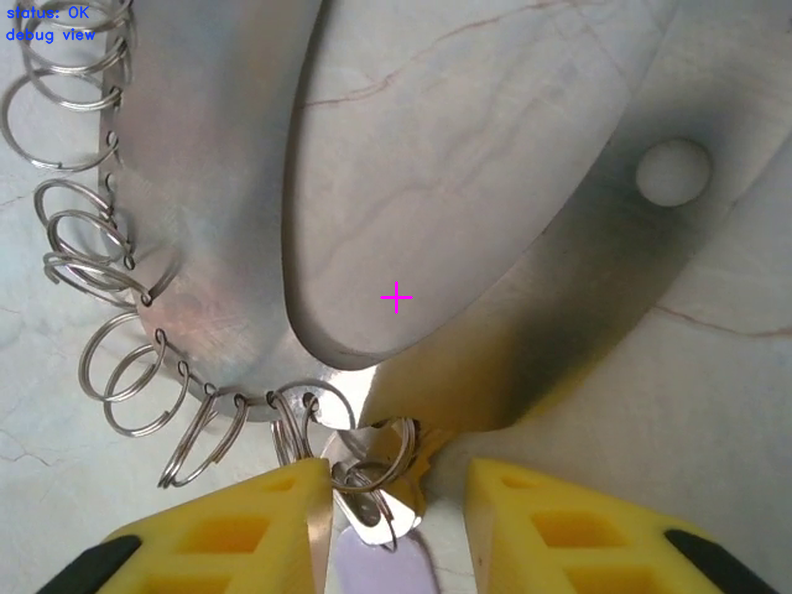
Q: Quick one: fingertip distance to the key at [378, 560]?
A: That's about 2.6 centimeters.
